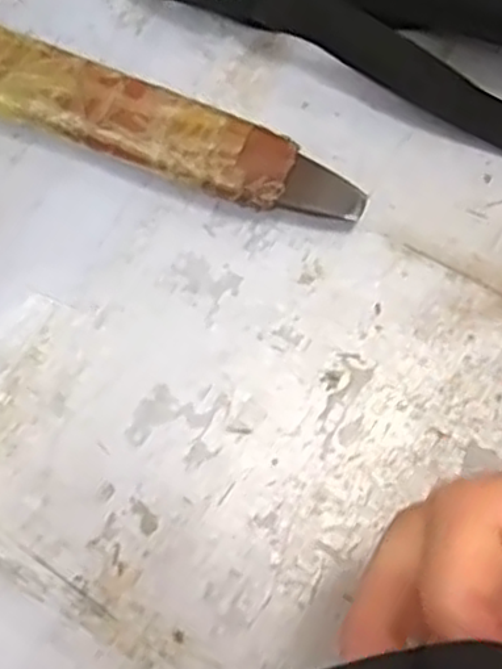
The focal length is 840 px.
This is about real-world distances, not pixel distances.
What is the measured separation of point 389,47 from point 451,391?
14.4 cm

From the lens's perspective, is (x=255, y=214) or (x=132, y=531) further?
(x=255, y=214)

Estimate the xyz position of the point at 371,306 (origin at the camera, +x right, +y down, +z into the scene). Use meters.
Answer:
(0.047, -0.011, 0.331)

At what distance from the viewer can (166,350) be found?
32.0cm

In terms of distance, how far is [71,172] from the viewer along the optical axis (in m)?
0.34

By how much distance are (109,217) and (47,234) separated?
0.03 m

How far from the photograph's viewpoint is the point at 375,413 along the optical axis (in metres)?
0.32

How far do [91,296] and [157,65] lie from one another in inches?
4.53

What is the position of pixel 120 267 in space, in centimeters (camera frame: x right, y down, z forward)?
(-5.2, -2.7, 33.1)

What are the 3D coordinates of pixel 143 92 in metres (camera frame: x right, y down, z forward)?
(-0.044, -0.100, 0.340)

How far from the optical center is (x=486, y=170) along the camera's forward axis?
1.167ft

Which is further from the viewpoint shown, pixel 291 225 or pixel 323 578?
pixel 291 225

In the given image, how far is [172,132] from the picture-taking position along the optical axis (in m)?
0.33

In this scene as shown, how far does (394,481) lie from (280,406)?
4.9cm

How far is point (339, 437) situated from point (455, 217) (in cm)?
10.5

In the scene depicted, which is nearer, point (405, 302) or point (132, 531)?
point (132, 531)

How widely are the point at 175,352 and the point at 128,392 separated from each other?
24mm

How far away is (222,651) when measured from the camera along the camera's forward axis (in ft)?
0.94

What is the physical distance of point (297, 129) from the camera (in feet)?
1.18

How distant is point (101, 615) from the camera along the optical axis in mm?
287

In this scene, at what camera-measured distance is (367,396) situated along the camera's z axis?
31.9cm
